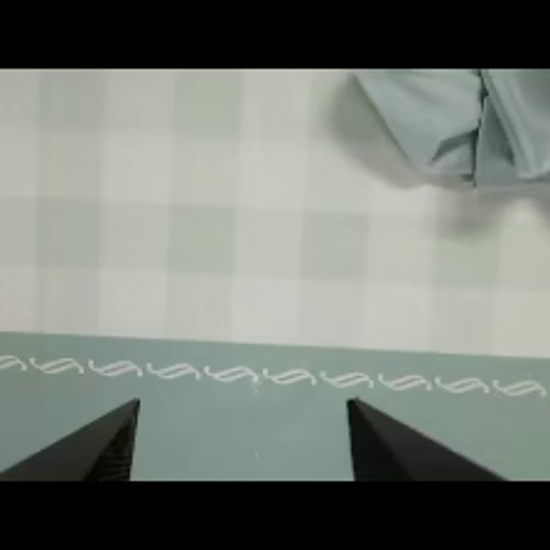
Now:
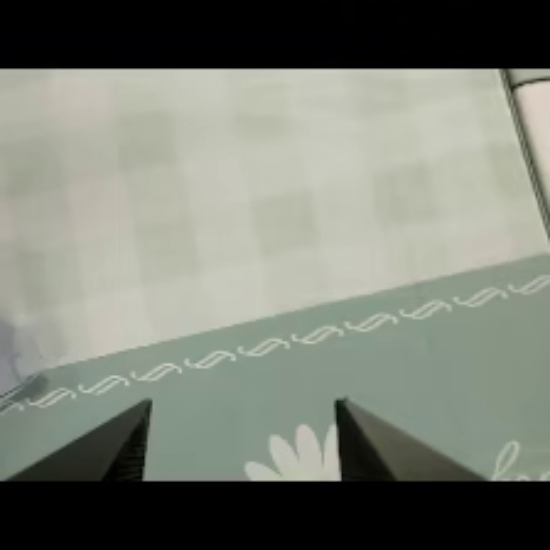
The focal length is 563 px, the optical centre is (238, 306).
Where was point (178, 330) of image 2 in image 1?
[309, 344]
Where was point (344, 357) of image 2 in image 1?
[468, 417]
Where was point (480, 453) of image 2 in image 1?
out of view
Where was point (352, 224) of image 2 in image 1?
[518, 282]
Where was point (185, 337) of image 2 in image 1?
[315, 354]
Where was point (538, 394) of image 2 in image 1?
out of view
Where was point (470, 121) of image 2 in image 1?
out of view
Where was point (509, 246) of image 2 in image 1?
out of view
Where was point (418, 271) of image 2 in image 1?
out of view
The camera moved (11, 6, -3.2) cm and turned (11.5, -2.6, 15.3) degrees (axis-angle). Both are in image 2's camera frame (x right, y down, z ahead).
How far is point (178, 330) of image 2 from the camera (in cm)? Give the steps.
Match in image 1: (309, 344)
Lens distortion: small
With the camera's turn undone = (309, 344) rotated by (-11.5, 2.6, -15.3) degrees = (361, 435)
Shift in x = 361 − 178 = 183 px
Pixels from centre = 361 − 238 = 123 px
Depth = (focal length × move right − pixels from centre × move ahead) / shift = (563 × 11 − 123 × (-3.2)) / 183 = (6193 − (-393.6)) / 183 = 6586.6 / 183 = 36.0 cm
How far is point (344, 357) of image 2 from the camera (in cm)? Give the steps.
Match in image 1: (468, 417)
Lens distortion: small
With the camera's turn undone = (468, 417) rotated by (-11.5, 2.6, -15.3) degrees = (550, 468)
Shift in x = 550 − 344 = 206 px
Pixels from centre = 550 − 238 = 312 px
Depth = (focal length × move right − pixels from centre × move ahead) / shift = (563 × 11 − 312 × (-3.2)) / 206 = (6193 − (-998.4)) / 206 = 7191.4 / 206 = 34.9 cm
